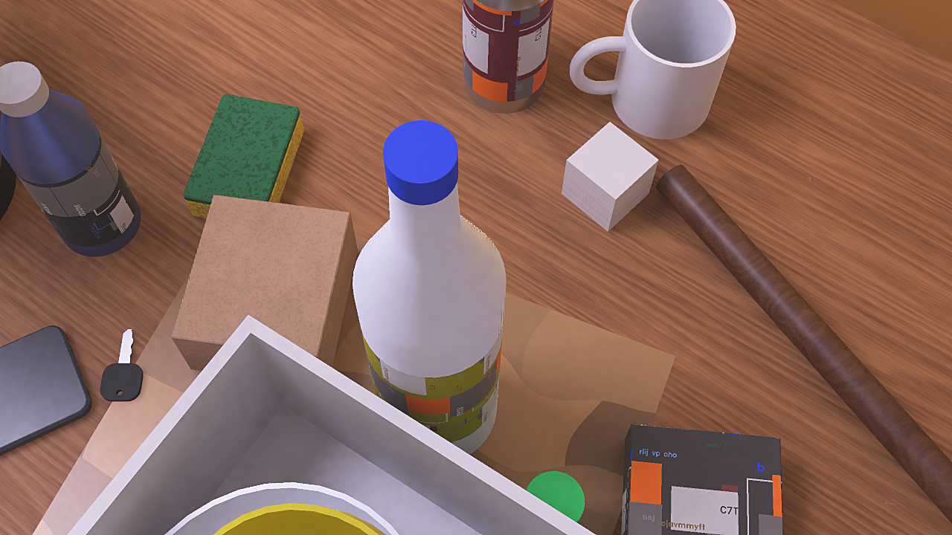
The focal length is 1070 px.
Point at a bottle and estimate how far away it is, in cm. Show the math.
Location: (65, 163)
Edges: (23, 184), (98, 131)
Apparent span = sqrt((98 - 23)^2 + (184 - 131)^2) = 92 px
Actual span: about 5.6 cm
Distance = focal length * actual span / apparent span = 1070 * 5.6 / 92 = 65.1 cm
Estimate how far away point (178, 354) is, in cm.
70.9
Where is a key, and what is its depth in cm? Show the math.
Location: (123, 374)
Edges: (118, 401), (130, 329)
Apparent span = sqrt((130 - 118)^2 + (401 - 329)^2) = 73 px
Actual span: about 5.0 cm
Distance = focal length * actual span / apparent span = 1070 * 5.0 / 73 = 73.3 cm
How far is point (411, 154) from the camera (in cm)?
42.5
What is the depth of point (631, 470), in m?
0.64
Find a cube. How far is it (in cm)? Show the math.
Location: (608, 176)
Edges: (580, 209), (635, 143)
Apparent span = sqrt((635 - 580)^2 + (209 - 143)^2) = 86 px
Actual span: about 6.0 cm
Distance = focal length * actual span / apparent span = 1070 * 6.0 / 86 = 74.7 cm
